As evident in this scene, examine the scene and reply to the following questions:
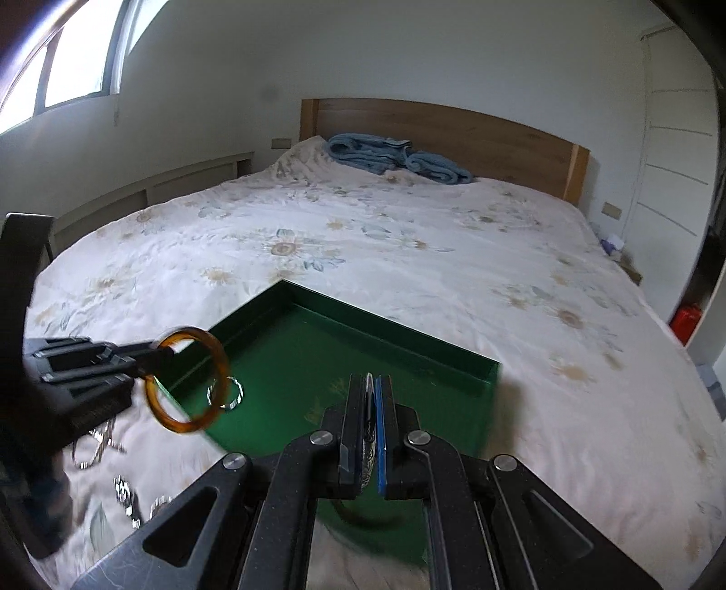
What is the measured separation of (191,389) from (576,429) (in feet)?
1.41

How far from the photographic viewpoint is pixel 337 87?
1391 mm

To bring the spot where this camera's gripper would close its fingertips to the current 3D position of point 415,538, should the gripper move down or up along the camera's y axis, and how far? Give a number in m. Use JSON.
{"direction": "down", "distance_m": 0.138}

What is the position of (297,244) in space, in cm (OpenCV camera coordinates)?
(-14.9, -13.3, 55.3)

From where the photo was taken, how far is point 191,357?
257mm

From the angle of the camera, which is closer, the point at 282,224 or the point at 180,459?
the point at 180,459

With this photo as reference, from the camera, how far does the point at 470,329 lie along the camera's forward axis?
373 millimetres

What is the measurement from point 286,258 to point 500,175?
143.8 cm

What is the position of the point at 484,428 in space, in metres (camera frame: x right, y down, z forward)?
(0.102, 0.106, 0.220)

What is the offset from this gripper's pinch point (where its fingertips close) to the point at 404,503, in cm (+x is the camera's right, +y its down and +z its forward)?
(2.6, 11.8, 5.4)

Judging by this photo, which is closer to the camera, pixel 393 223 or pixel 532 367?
pixel 532 367

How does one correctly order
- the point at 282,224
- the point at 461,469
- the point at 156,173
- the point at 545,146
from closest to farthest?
the point at 461,469 < the point at 282,224 < the point at 156,173 < the point at 545,146

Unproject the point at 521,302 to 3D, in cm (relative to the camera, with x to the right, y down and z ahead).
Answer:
(27.0, -1.3, 44.7)

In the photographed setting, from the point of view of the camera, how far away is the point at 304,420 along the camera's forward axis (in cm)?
24.2

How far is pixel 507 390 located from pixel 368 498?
0.20 meters

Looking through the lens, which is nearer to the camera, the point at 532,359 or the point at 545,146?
the point at 532,359

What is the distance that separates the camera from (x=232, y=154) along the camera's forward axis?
1.60 m

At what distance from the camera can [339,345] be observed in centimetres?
32.8

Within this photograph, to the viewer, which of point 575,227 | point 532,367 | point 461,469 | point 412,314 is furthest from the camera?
point 575,227

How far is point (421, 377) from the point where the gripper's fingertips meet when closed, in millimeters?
183

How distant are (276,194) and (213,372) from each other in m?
0.86

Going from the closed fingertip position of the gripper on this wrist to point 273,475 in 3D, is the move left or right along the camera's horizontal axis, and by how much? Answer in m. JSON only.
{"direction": "left", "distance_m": 0.024}

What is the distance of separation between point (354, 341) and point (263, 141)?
2.06 metres

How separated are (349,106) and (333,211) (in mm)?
1179

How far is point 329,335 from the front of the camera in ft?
1.12

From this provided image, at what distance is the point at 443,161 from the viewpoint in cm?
123.3

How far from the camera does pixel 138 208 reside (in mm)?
1049
